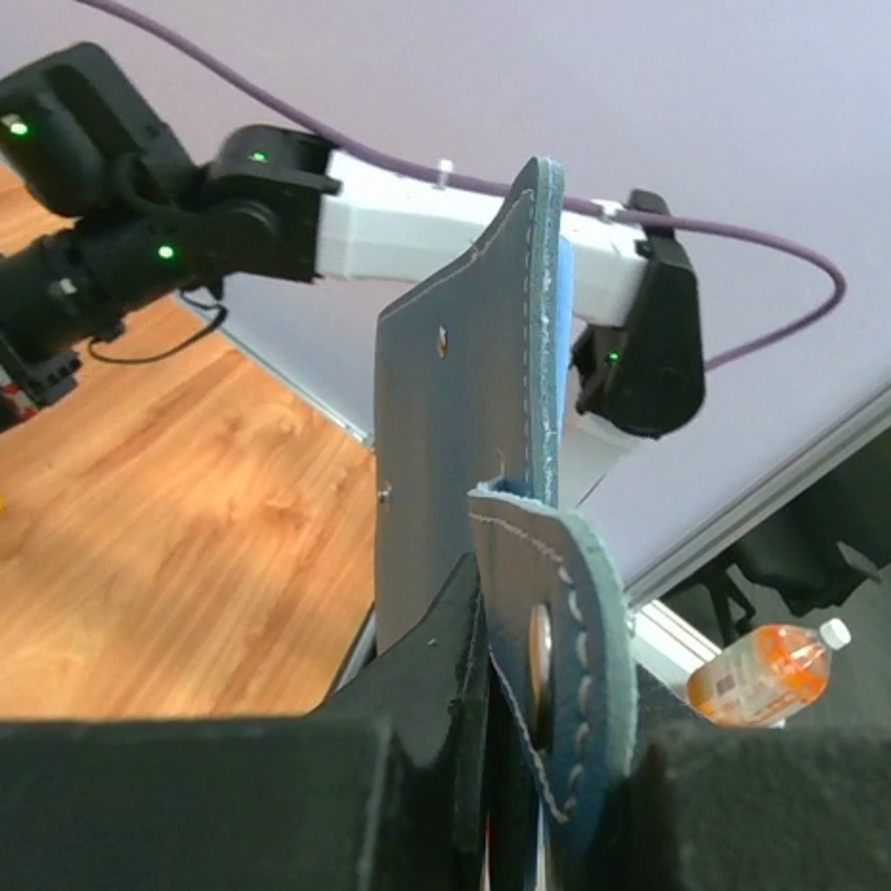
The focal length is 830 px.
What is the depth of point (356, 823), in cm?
3.3
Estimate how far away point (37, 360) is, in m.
0.45
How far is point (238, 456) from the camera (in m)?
0.78
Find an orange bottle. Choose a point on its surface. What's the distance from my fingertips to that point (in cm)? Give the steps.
Where the fingertips would meet: pixel (522, 570), depth ≈ 14.9 cm
Orange bottle: pixel (763, 679), depth ≈ 92.9 cm
Forward = object depth - fingertip depth = 92.9 - 14.9 = 78.0 cm
Right of the fingertips ≈ 26.8 cm
Down from the fingertips ≈ 22.0 cm
Distance = √(forward² + right² + down²) = √(78.0² + 26.8² + 22.0²) = 85.4 cm
